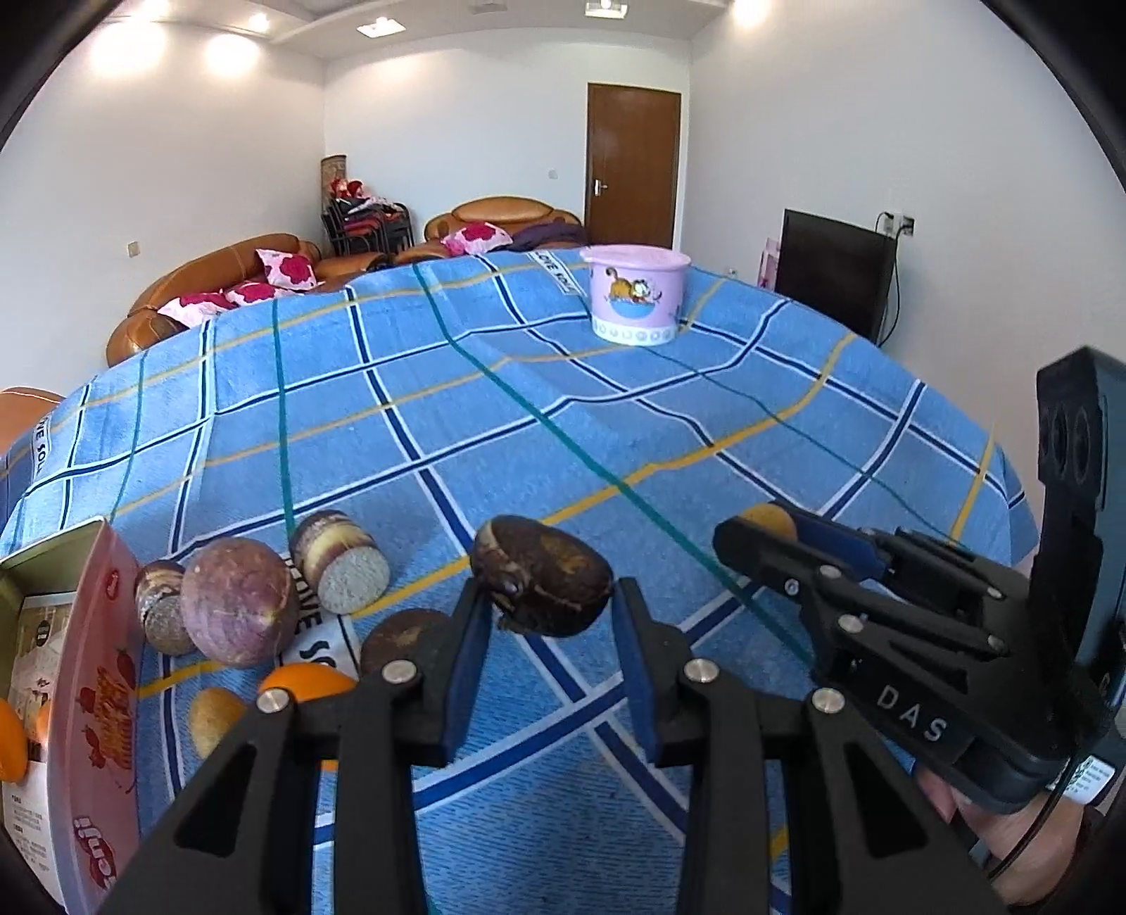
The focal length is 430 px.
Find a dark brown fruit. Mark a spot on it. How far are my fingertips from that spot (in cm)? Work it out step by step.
Where the fingertips would meet: at (549, 593), depth: about 13.1 cm
Dark brown fruit: at (542, 584), depth: about 10.1 cm
Forward = object depth - fingertip depth = 10.1 - 13.1 = -3.0 cm
Right of the fingertips: about -0.2 cm
Down from the fingertips: about -1.0 cm
Distance = sqrt(forward^2 + right^2 + down^2) = sqrt((-3.0)^2 + (-0.2)^2 + (-1.0)^2) = 3.2 cm
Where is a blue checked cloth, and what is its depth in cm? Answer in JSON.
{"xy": [492, 421], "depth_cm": 26.2}
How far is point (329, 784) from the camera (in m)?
0.101
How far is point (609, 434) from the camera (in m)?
0.242
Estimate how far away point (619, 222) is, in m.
3.594
